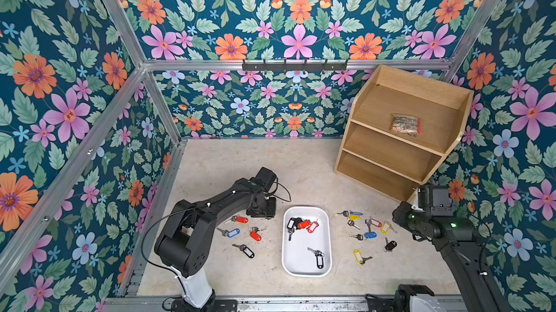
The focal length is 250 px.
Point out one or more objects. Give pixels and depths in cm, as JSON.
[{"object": "blue tag key", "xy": [372, 234], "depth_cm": 91.2}, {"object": "yellow frame tag key", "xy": [361, 260], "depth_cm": 85.2}, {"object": "red white tag key", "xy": [369, 221], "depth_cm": 94.4}, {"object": "clear bag of small items", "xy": [412, 125], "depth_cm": 78.7}, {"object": "wooden shelf unit", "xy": [402, 123], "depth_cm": 79.9}]
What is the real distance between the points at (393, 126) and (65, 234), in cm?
100.0
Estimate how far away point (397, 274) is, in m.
0.832
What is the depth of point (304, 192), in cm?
104.1
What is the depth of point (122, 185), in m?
0.880
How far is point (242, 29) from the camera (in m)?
0.860
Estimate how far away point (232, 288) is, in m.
0.816
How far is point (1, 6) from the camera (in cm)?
50.5
